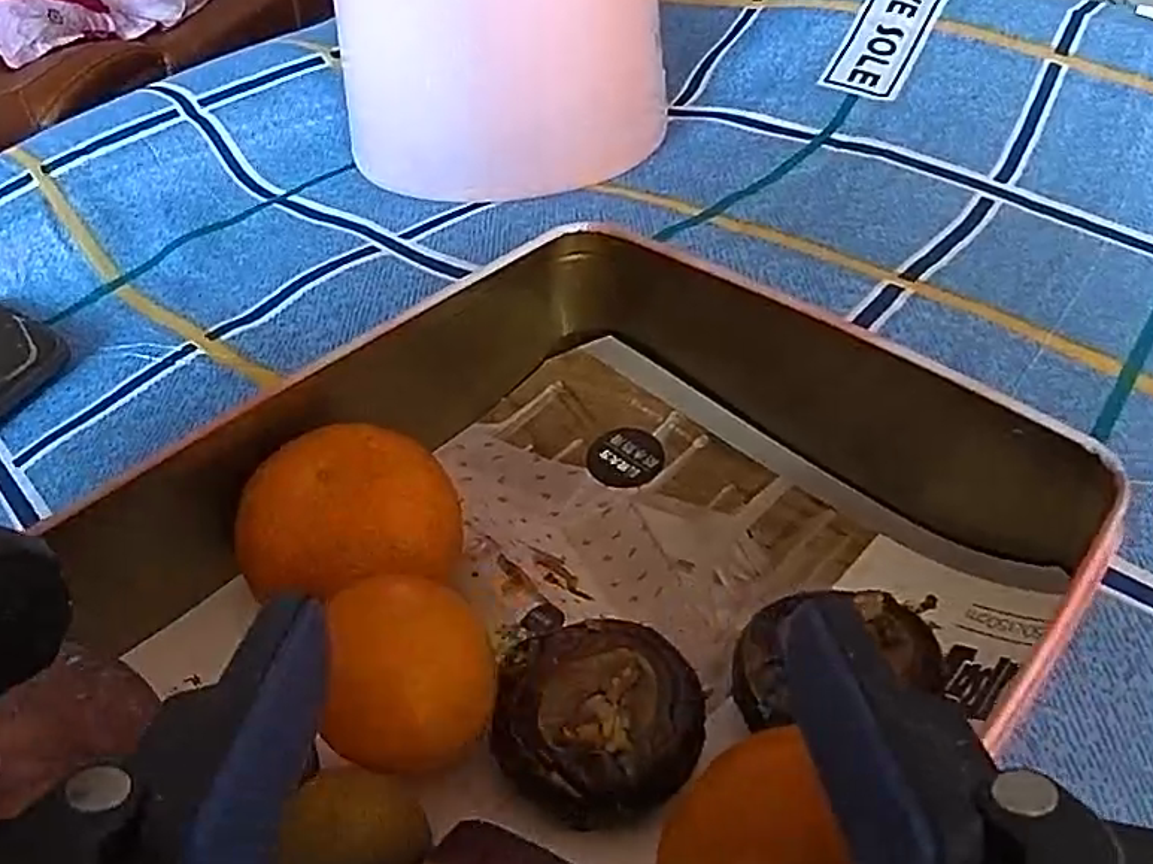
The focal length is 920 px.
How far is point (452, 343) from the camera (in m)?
0.218
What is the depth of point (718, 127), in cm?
38.2
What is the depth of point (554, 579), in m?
0.197
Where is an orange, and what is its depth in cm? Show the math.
Pixel: (348, 503)
Endpoints: (236, 524), (455, 492)
Apparent size = √((455 − 236)² + (524 − 492)²) = 221 px
Physical size ≈ 4.5 cm
Depth = focal length × physical size / apparent size = 920 × 4.5 / 221 = 18.7 cm
